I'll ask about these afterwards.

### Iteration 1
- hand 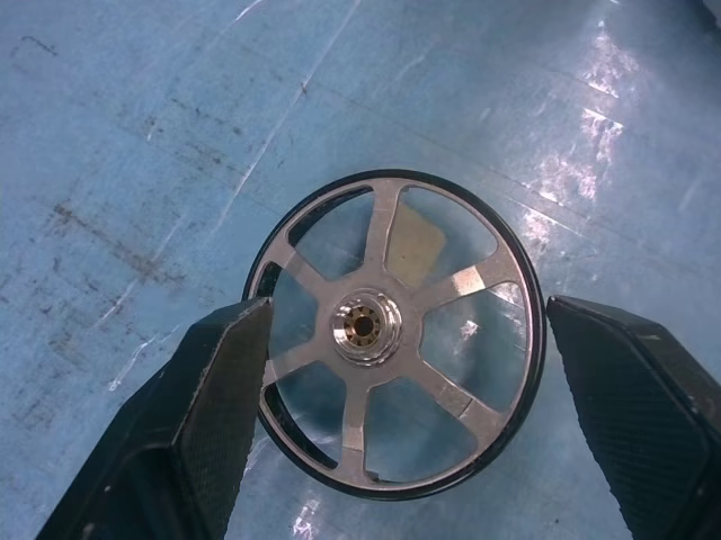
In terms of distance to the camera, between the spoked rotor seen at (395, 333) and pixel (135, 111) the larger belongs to pixel (135, 111).
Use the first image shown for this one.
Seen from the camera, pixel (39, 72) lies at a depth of 6.9 inches.

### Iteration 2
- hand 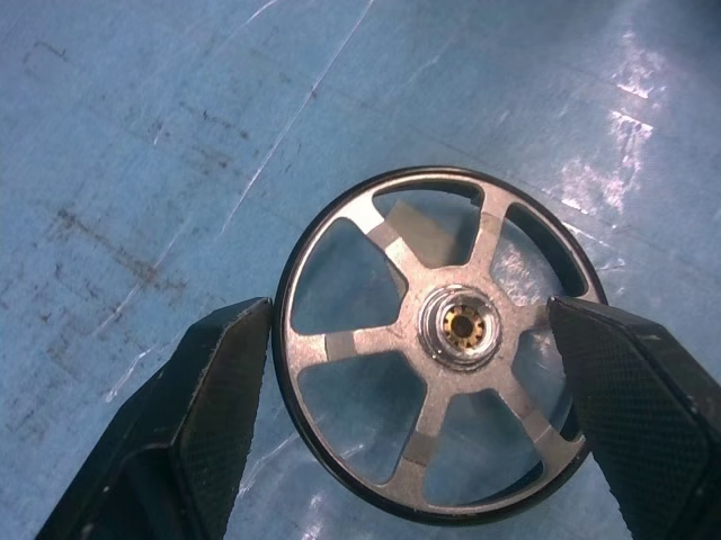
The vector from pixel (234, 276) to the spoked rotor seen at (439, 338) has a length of 2.9 inches.

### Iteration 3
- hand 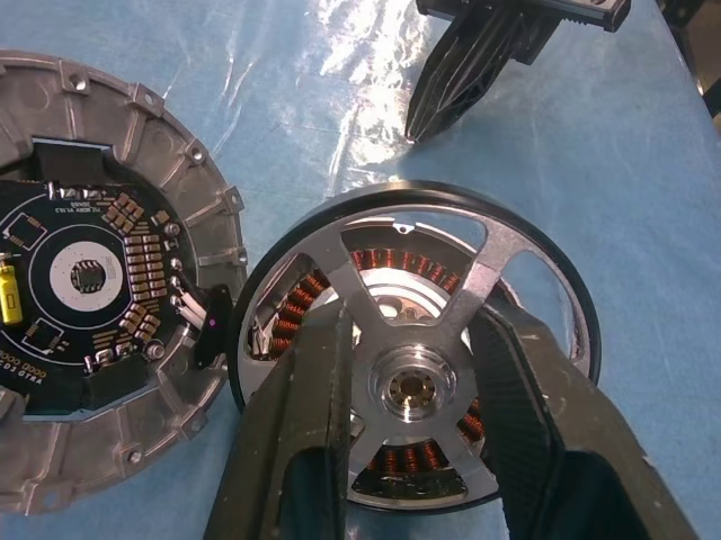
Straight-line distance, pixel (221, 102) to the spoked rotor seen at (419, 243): 6.6 inches.
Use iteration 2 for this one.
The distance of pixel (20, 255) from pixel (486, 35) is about 7.1 inches.
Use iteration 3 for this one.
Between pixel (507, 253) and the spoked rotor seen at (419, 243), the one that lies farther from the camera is the spoked rotor seen at (419, 243).

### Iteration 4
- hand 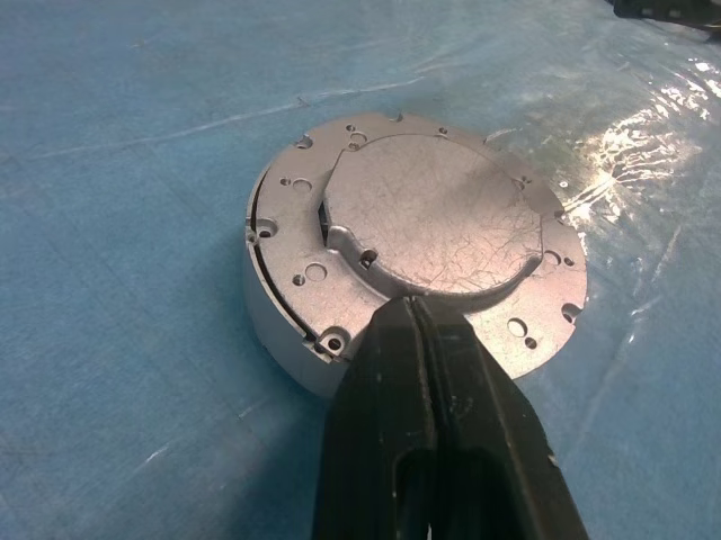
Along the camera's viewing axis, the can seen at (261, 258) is 4.3 inches out.
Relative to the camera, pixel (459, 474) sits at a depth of 2.3 inches.
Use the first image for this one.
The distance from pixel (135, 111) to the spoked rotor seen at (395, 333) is 5.2 inches.
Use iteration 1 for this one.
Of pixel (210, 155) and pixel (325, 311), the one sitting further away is pixel (210, 155).
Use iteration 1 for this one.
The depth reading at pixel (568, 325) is 3.7 inches.
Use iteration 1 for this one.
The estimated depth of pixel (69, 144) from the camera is 6.6 inches.
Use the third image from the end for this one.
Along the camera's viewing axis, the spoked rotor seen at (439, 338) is 4.1 inches out.
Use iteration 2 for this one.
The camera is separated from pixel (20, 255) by 6.2 inches.
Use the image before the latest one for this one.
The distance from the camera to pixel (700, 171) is 10.1 inches.
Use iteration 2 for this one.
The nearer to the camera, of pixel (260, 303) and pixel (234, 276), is pixel (260, 303).
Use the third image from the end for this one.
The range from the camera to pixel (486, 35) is 5.8 inches.
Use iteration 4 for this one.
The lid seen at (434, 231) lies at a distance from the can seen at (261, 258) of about 1.7 inches.
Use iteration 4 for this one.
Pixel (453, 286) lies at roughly 4.2 inches from the camera.
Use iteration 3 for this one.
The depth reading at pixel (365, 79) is 9.9 inches.
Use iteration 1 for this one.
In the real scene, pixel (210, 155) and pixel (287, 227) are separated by 2.1 inches, point to point.
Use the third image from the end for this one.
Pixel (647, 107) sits 5.4 inches from the camera.
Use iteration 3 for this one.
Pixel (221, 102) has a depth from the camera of 9.0 inches.
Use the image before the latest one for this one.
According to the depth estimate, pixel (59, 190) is 4.0 inches from the camera.
